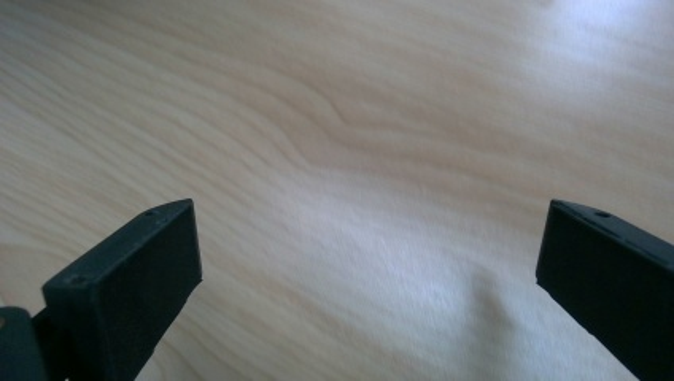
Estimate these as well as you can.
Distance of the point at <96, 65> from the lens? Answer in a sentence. The z-distance from the camera to the point at <96, 65> is 18.7 cm.
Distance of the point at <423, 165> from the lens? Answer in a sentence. The z-distance from the camera to the point at <423, 165> is 14.3 cm.
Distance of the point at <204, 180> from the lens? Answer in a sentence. The z-distance from the camera to the point at <204, 180> is 14.9 cm.
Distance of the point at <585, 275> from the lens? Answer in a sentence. The z-distance from the camera to the point at <585, 275> is 7.5 cm.
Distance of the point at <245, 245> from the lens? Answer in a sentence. The z-distance from the camera to the point at <245, 245> is 13.4 cm.
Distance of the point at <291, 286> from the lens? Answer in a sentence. The z-distance from the camera to the point at <291, 286> is 12.6 cm.
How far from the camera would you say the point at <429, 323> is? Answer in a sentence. In this image, the depth of the point at <429, 323> is roughly 11.6 cm.
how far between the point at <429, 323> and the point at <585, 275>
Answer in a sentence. As the crow flies, the point at <429, 323> to the point at <585, 275> is 5.4 cm.
